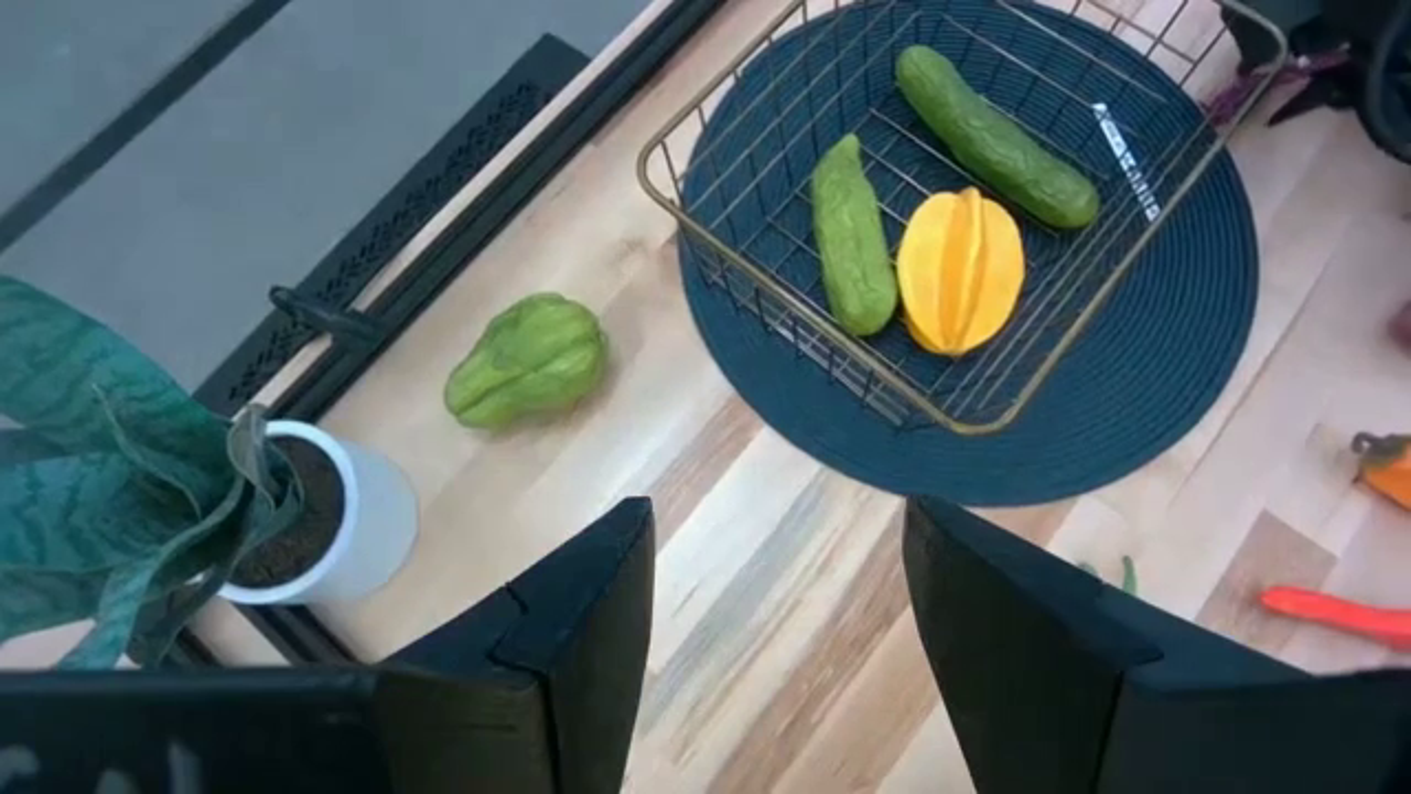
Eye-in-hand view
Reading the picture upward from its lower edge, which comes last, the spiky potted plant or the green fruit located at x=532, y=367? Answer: the green fruit
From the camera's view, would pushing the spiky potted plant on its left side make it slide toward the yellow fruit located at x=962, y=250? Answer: yes
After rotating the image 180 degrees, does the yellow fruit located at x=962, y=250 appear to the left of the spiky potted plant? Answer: yes
